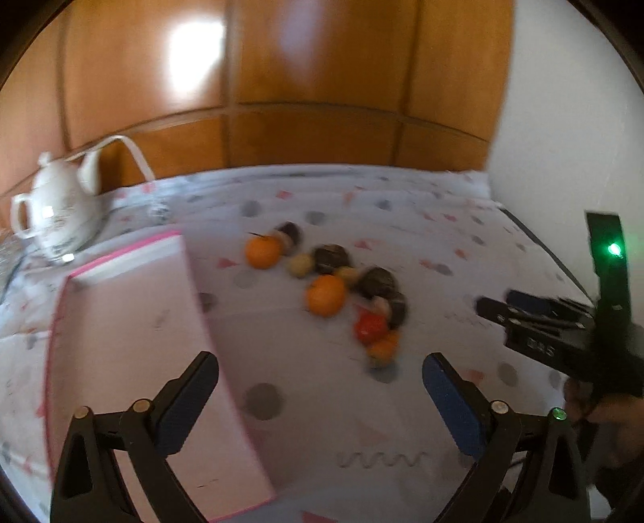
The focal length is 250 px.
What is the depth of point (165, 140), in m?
0.358
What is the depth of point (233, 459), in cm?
12.9
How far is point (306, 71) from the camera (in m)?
0.352
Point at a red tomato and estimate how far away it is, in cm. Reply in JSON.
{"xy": [370, 329], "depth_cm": 21.0}
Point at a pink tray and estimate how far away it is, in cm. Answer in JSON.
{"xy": [128, 327], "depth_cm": 19.1}
